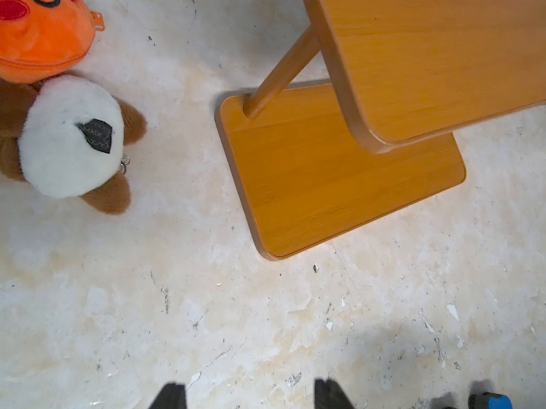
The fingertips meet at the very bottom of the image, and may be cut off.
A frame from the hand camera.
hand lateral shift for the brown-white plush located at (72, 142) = 4.3 inches to the left
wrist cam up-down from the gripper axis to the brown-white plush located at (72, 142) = 1.0 inches up
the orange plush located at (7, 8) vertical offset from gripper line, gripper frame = 3.6 inches up
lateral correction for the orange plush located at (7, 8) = left
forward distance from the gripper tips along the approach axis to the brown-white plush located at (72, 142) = 5.4 inches
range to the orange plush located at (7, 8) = 7.4 inches
